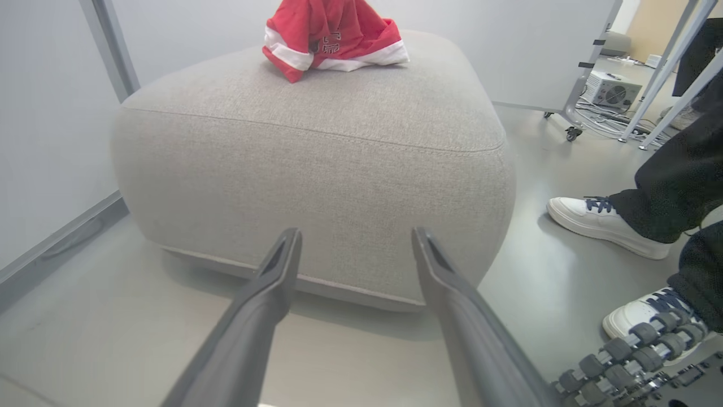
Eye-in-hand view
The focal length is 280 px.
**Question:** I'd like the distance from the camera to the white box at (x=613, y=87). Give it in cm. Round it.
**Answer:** approximately 145 centimeters

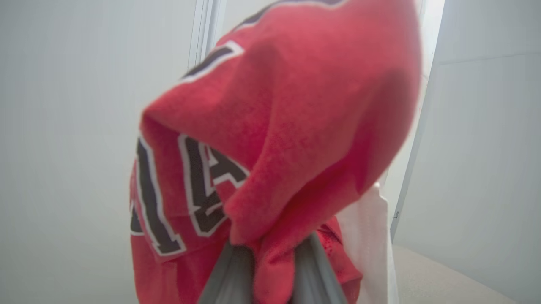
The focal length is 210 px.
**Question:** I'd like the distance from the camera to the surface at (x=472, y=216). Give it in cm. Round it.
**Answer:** approximately 69 centimeters

